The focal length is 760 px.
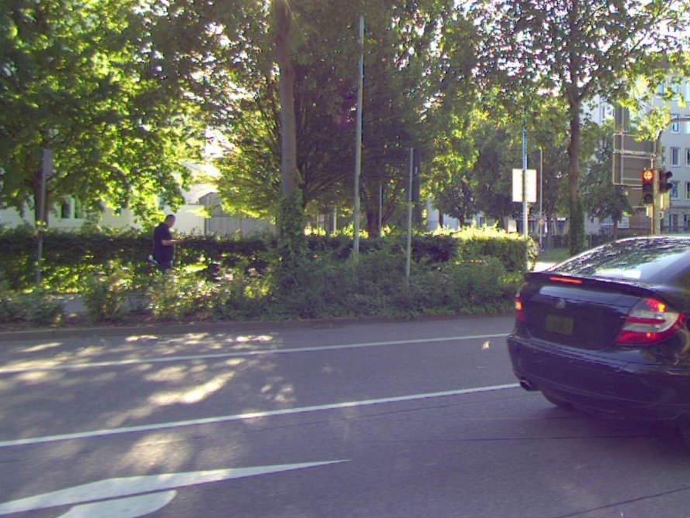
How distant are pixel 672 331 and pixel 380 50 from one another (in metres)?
20.5

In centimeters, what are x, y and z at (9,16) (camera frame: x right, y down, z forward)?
(-866, -608, 2055)

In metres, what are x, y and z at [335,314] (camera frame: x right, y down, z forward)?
(-0.13, 0.92, 13.53)

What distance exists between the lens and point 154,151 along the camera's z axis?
863 inches

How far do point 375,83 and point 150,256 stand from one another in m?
10.0

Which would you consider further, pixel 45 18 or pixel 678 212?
pixel 678 212

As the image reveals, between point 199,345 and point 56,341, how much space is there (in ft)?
6.84

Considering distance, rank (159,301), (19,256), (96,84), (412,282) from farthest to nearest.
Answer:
1. (96,84)
2. (19,256)
3. (412,282)
4. (159,301)

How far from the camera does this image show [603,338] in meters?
4.89

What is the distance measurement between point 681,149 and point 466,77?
2605 inches

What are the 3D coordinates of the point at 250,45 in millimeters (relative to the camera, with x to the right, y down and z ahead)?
(-2004, -4435, 16523)

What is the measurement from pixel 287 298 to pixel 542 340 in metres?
8.61

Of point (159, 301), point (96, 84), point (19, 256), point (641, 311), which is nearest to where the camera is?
point (641, 311)

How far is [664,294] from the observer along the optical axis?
4.54 m

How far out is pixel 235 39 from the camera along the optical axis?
14.7 meters

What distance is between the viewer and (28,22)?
69.7 feet

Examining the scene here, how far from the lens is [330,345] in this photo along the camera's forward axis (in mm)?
9529

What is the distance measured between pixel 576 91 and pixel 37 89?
39.4 feet

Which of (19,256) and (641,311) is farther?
(19,256)

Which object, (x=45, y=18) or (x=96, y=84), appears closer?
(x=96, y=84)

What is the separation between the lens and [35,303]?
39.5ft

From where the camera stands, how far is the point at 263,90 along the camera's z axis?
20.3m

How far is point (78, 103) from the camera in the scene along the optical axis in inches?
711
